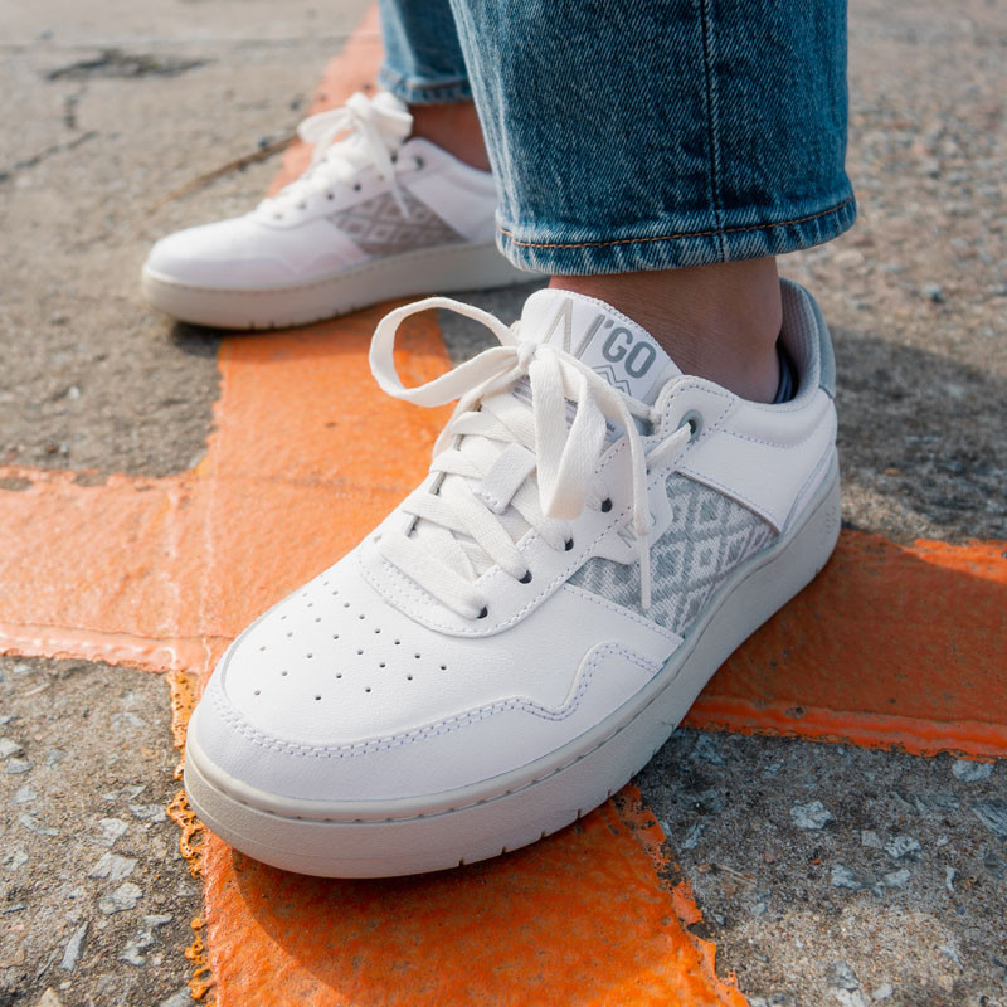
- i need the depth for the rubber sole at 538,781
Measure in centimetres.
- 51.7 centimetres
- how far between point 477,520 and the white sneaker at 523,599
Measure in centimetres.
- 3.3 centimetres
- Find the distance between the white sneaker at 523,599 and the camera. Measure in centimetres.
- 53.0 centimetres
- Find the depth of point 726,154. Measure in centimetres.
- 51.9 centimetres
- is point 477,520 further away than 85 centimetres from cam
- no
